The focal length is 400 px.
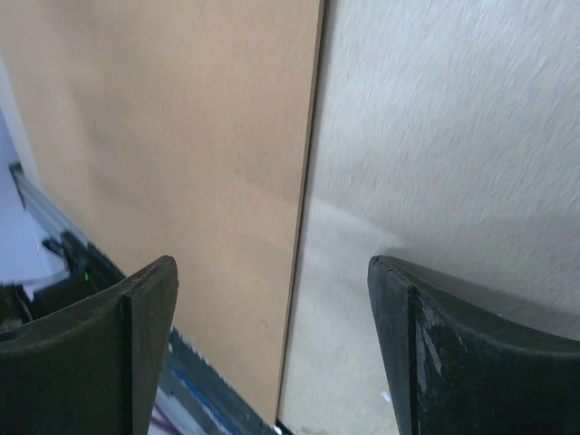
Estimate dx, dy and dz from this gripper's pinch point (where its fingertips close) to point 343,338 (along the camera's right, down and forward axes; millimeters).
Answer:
(30, 37, 29)

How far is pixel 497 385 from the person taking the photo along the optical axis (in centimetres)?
6.5

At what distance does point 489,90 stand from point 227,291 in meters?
0.184

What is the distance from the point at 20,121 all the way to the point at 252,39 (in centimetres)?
42.7

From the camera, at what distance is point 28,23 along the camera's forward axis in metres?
0.313

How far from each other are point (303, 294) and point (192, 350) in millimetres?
179

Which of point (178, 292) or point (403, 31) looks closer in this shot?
point (403, 31)

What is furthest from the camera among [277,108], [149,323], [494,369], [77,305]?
[277,108]

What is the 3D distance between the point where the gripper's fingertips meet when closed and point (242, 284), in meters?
0.080

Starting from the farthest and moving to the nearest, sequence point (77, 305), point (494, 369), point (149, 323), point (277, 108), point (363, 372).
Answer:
1. point (363, 372)
2. point (277, 108)
3. point (149, 323)
4. point (77, 305)
5. point (494, 369)

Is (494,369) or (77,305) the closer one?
(494,369)

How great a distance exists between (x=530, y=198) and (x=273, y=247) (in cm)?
11.4

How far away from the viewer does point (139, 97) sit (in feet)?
0.754

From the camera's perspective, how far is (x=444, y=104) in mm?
110

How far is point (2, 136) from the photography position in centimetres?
55.6

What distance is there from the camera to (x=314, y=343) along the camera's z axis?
197 millimetres

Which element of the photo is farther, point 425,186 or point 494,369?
point 425,186

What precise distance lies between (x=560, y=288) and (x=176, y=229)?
0.702ft

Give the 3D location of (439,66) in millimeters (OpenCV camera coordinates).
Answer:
(40, -40, 107)

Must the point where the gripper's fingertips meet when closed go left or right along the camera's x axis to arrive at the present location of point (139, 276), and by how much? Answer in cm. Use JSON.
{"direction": "left", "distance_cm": 3.9}

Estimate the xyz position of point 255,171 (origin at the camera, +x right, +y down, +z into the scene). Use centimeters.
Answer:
(-1.6, -2.1, 17.8)

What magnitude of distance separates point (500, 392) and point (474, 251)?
6.1cm

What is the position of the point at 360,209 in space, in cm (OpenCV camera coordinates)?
(2.5, -0.3, 14.5)

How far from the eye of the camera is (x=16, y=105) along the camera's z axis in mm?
436

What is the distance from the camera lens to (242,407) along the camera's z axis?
290 millimetres

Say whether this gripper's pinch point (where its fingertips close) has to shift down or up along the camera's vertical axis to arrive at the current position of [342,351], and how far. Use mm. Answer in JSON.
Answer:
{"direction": "down", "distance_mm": 44}

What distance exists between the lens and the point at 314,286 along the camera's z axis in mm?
181
